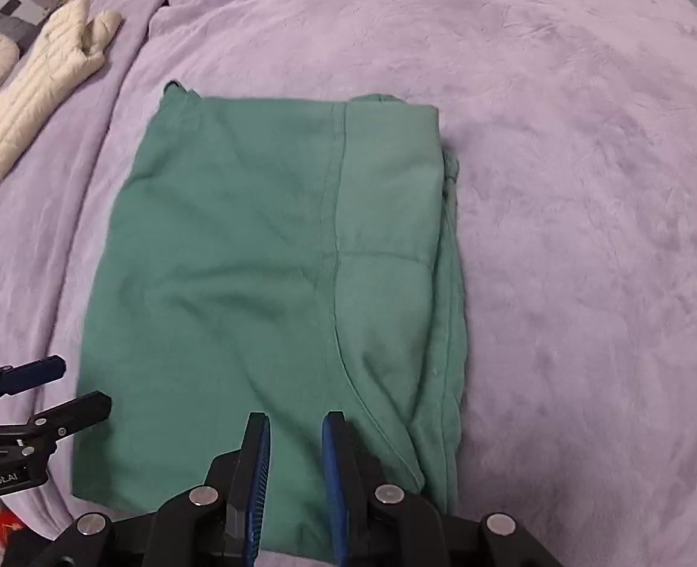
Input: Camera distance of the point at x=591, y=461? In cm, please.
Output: about 14.3 centimetres
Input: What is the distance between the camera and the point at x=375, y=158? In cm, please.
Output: about 20.3 centimetres
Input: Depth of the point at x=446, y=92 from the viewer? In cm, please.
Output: about 25.2 centimetres
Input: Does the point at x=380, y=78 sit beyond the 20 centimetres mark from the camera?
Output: yes
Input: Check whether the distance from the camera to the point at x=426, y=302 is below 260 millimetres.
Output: yes
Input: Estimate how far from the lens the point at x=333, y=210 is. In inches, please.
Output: about 7.7 inches
